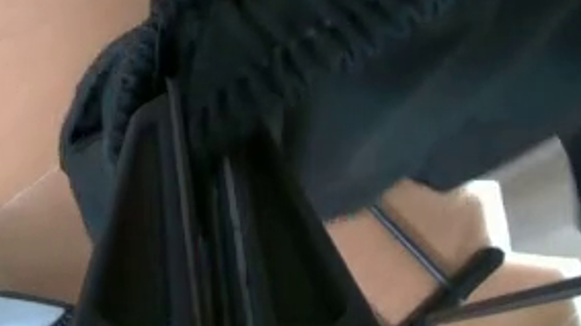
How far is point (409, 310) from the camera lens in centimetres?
127.0

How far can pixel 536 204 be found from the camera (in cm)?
126.4

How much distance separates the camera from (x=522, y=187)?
4.162 ft

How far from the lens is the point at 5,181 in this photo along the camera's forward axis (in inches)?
45.57

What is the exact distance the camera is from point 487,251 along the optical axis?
1328 mm

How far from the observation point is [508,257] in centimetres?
133.3

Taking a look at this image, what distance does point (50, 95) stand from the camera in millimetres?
1236
